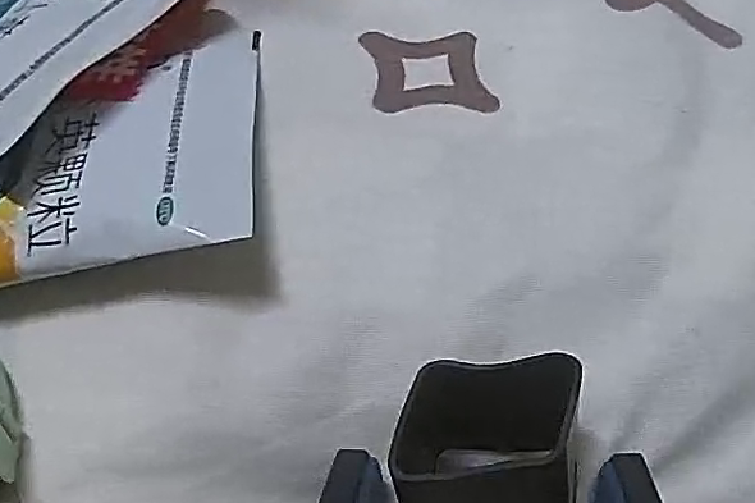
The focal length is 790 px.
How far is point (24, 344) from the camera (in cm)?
12.7
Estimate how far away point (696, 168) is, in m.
0.153
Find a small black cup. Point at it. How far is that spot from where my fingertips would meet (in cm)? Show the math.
Where the fingertips would meet: pixel (498, 492), depth ≈ 12.9 cm
Small black cup: pixel (481, 443), depth ≈ 11.6 cm
Ahead = object depth − fingertip depth = 11.6 − 12.9 = -1.3 cm
Right of the fingertips ≈ -0.3 cm
Down from the fingertips ≈ -1.1 cm
Total distance = √(ahead² + right² + down²) = √((-1.3)² + (-0.3)² + (-1.1)²) = 1.7 cm
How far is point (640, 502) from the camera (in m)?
0.104
